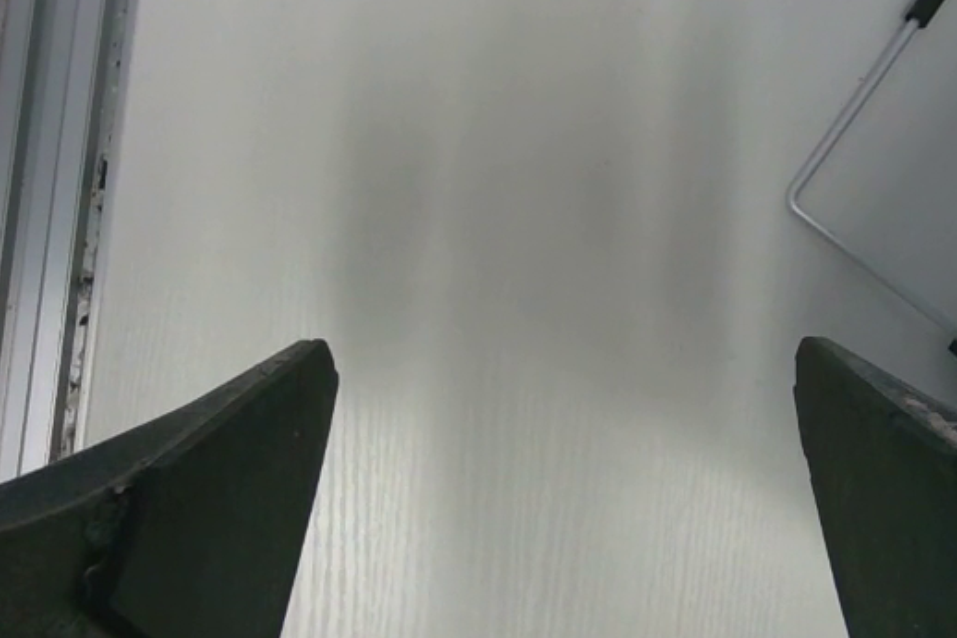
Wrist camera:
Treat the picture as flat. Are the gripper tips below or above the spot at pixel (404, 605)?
above

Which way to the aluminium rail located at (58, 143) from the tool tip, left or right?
left

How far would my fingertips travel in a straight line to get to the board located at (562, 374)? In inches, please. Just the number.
6.6

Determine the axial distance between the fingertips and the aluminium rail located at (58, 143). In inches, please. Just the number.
5.6

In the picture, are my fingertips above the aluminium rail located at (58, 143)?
no

